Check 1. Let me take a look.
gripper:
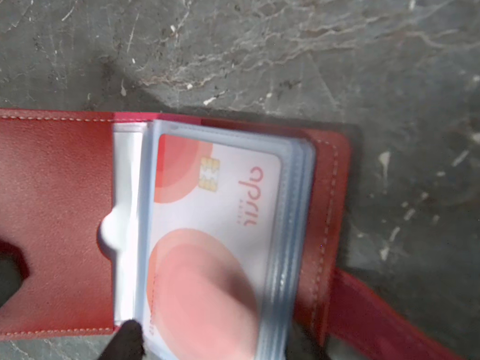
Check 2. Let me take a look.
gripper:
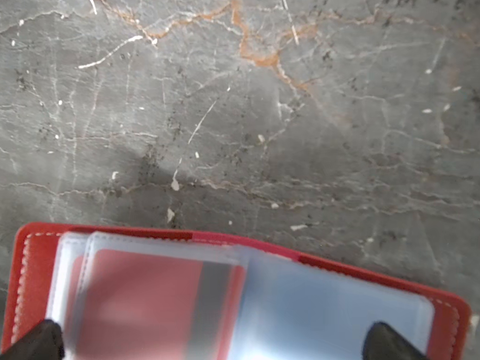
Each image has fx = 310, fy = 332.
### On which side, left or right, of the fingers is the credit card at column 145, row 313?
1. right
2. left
2. left

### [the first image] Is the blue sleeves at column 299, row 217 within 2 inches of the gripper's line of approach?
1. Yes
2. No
1. Yes

